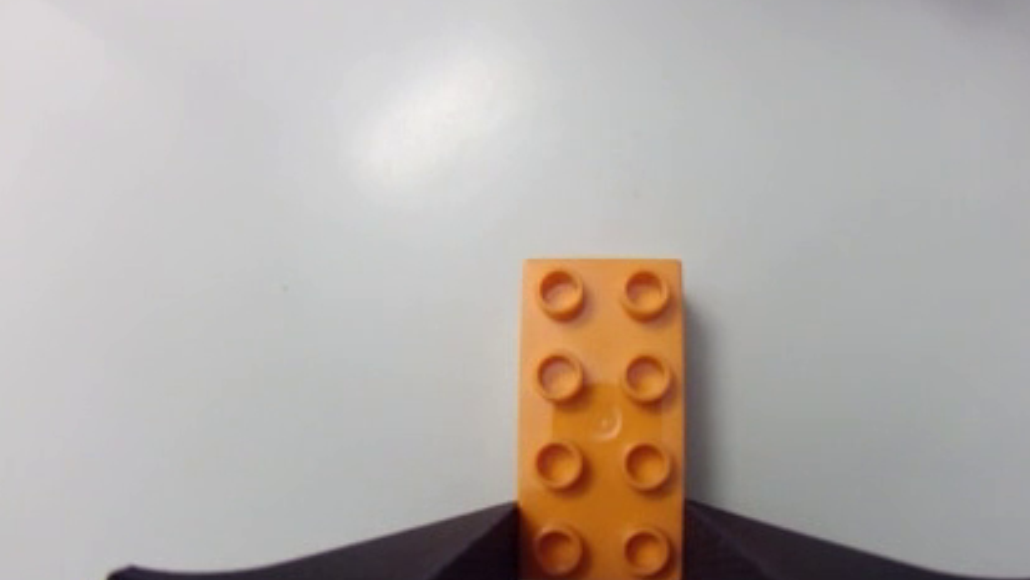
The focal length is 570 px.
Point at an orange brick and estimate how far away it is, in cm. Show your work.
Pixel: (603, 304)
Endpoints: (521, 421), (682, 421)
Size in pixels = 682 - 521 = 161 px
Physical size ~ 3.3 cm
Distance from the camera = focal length * physical size / size in pixels = 570 * 3.3 / 161 = 11.7 cm
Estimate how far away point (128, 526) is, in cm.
13.8
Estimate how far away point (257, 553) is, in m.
0.13
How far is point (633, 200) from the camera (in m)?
0.13
